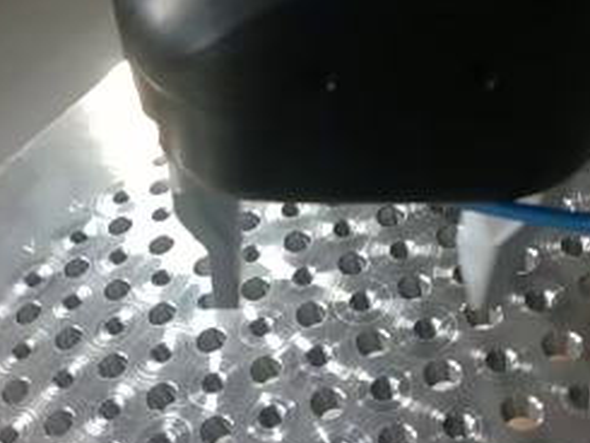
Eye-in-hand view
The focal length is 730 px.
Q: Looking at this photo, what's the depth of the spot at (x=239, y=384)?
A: 18.6 cm
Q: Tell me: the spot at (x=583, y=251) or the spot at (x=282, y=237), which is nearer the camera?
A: the spot at (x=583, y=251)
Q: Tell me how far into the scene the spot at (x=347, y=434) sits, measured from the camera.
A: 16.9 cm
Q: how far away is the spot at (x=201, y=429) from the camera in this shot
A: 18.0 cm
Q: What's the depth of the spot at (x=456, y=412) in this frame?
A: 16.6 cm
